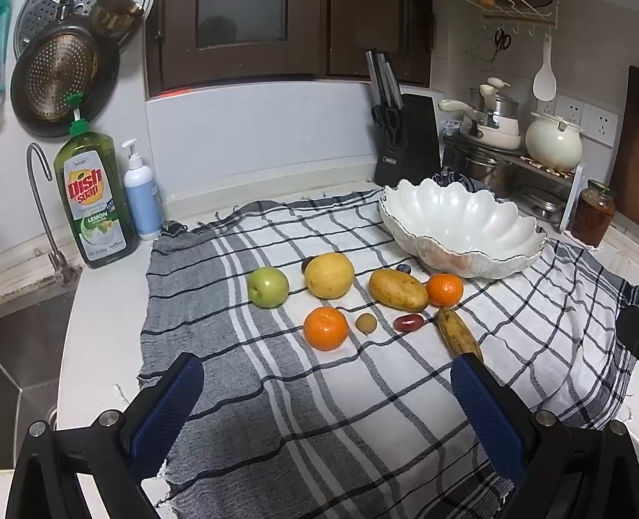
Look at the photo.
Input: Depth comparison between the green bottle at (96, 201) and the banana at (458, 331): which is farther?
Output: The green bottle.
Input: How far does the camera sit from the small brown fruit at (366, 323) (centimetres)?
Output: 31.5 cm.
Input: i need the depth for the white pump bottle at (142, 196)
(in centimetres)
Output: 45.4 cm.
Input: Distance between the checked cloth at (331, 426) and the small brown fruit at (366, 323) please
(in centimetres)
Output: 12.0 cm.
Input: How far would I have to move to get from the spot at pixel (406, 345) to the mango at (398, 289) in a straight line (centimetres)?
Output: 6.7 cm.
